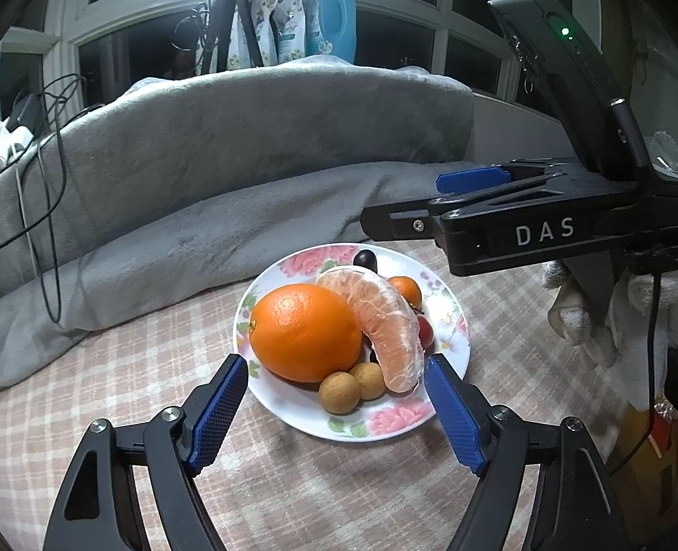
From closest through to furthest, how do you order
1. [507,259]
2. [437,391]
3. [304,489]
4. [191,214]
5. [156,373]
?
[507,259] → [437,391] → [304,489] → [156,373] → [191,214]

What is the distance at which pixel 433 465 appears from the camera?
14.8 cm

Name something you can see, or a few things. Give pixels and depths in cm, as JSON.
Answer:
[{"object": "floral plate", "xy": [449, 309], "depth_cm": 21.7}, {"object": "peeled pomelo segment", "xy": [386, 327], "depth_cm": 17.7}]

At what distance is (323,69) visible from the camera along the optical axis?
23.0 centimetres

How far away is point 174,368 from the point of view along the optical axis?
0.194 metres

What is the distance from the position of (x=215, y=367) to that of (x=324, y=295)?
11.5 centimetres

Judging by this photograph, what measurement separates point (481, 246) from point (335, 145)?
26.2 centimetres

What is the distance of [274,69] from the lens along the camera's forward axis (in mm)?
211

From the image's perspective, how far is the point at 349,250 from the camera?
26.4 centimetres

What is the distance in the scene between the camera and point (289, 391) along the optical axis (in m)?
0.169

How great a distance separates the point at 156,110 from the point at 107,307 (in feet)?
0.624

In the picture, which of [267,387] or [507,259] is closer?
[507,259]

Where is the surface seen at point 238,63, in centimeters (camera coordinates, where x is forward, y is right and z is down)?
(44.7, -21.8, -46.9)

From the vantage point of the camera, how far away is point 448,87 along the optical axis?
305mm

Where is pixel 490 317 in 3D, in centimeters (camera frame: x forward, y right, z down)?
(24.9, 15.3, 4.2)

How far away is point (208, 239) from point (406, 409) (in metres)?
0.218

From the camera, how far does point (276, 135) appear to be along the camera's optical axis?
0.829 feet

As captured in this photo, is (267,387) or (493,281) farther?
(493,281)
